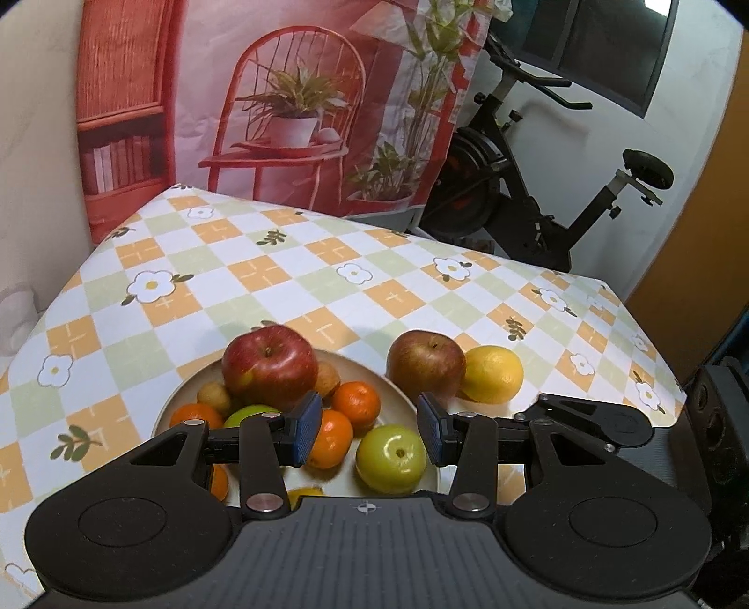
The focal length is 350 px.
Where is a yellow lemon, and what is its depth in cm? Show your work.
Location: (492, 379)
Endpoints: (488, 403), (498, 346)
Size in pixels = sqrt((498 - 488)^2 + (403 - 346)^2) = 58 px
Real size: about 5.1 cm
Depth = focal length * real size / size in pixels = 350 * 5.1 / 58 = 30.8 cm
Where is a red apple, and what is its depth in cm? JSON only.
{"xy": [269, 367], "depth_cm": 21.6}
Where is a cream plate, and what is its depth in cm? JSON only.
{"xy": [339, 480], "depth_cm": 22.4}
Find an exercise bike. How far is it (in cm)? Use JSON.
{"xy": [466, 202], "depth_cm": 136.9}
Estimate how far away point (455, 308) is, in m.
0.417
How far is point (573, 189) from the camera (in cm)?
124.0
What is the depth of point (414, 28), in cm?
76.4
